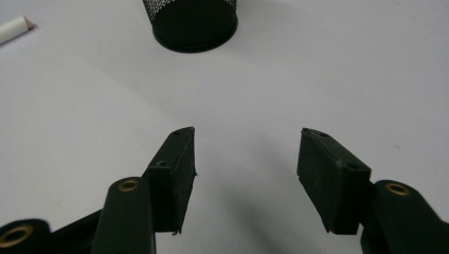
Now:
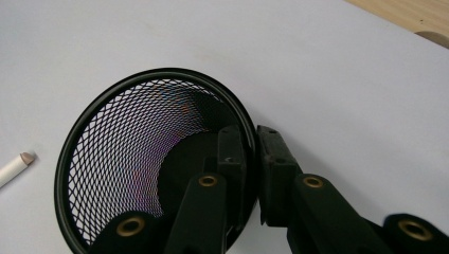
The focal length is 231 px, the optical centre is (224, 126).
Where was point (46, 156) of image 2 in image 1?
[46, 25]
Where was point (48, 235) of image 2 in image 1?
[48, 70]
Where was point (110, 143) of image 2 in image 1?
out of view
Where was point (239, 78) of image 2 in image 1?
out of view
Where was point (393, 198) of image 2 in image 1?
[340, 20]
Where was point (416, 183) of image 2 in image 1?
[355, 12]
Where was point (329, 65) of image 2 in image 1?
out of view
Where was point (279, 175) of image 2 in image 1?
on the gripper
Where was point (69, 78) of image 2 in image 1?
out of view
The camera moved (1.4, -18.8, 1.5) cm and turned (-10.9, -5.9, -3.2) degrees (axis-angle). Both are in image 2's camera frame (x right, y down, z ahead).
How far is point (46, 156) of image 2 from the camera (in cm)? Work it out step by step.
Match in image 1: (46, 25)
Lens distortion: small
With the camera's turn undone = (46, 25) rotated by (10.9, 5.9, 3.2) degrees = (72, -33)
Parallax in y = -33 - 156 = -189 px
Pixels from centre = -33 - 126 = -159 px
Depth = (focal length * move down - pixels from centre * move ahead) / parallax = (231 * (-18.8) - (-159) * 1.5) / (-189) = (-4342.8 - (-238.5)) / (-189) = -4104.3 / (-189) = 21.7 cm
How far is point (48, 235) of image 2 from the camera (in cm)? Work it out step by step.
Match in image 1: (48, 70)
Lens distortion: small
With the camera's turn undone = (48, 70) rotated by (10.9, 5.9, 3.2) degrees = (77, 17)
Parallax in y = 17 - 235 = -218 px
Pixels from centre = 17 - 126 = -109 px
Depth = (focal length * move down - pixels from centre * move ahead) / parallax = (231 * (-18.8) - (-109) * 1.5) / (-218) = (-4342.8 - (-163.5)) / (-218) = -4179.3 / (-218) = 19.2 cm
